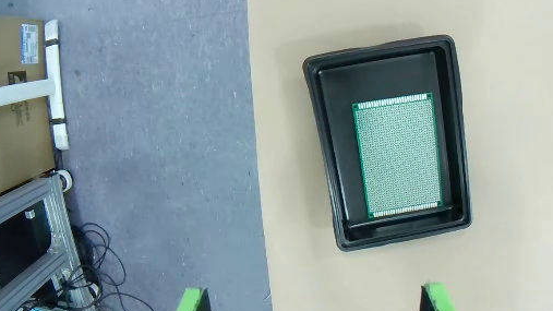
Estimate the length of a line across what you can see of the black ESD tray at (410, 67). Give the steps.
True span ≈ 13.3 cm
Edge pixels: (323, 154), (463, 130)
Span in pixels = √((463 − 323)² + (154 − 130)²) = 142 px
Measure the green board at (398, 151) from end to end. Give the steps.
True span ≈ 11.9 cm
Edge pixels: (391, 99), (408, 212)
Span in pixels = √((408 − 391)² + (212 − 99)²) = 114 px
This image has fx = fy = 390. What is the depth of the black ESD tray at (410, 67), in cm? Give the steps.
Depth = focal length × true span / span in pixels = 390 × 13.3 / 142 = 36.5 cm
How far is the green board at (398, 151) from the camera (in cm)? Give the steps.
Depth = focal length × true span / span in pixels = 390 × 11.9 / 114 = 40.7 cm
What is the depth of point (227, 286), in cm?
146.1
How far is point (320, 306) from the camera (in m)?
0.44
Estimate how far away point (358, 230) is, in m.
0.40
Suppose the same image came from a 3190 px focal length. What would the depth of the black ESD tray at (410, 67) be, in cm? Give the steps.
Depth = focal length × true span / span in pixels = 3190 × 13.3 / 142 = 298.8 cm
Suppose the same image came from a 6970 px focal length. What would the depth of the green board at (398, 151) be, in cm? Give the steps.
Depth = focal length × true span / span in pixels = 6970 × 11.9 / 114 = 727.6 cm
